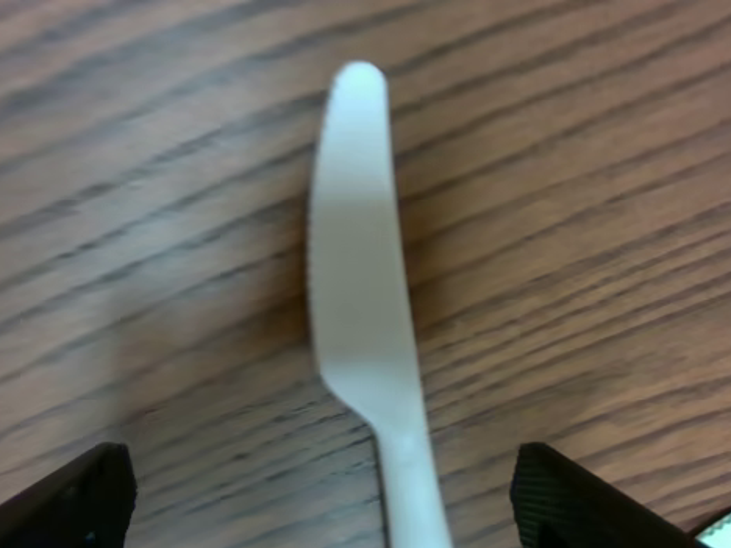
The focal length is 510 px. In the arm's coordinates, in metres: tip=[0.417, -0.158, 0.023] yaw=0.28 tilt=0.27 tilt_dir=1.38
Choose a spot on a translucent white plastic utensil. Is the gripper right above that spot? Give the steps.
Translucent white plastic utensil: at (360, 305)
Spot straight below the gripper: (300, 401)
Gap right in the image ≈ 0.014 m
Gap up in the image ≈ 0.023 m
Image right, in the arm's axes = (cos(yaw), sin(yaw)) = (cos(0.28), sin(0.28)) = (0.961, 0.276)
Image up, in the arm's axes = (-sin(yaw), cos(yaw)) = (-0.276, 0.961)
Move = gap right × image right + gap up × image up = 0.014 × (0.961, 0.276) + 0.023 × (-0.276, 0.961) = (0.007, 0.026) m
Target = tip + move = (0.417, -0.158) + (0.007, 0.026) = (0.424, -0.132) m
Length of the move = √(0.007² + 0.026²) = 0.027 m
Lined up (within 0.02 m)? 0.027 ≥ 0.02, so no
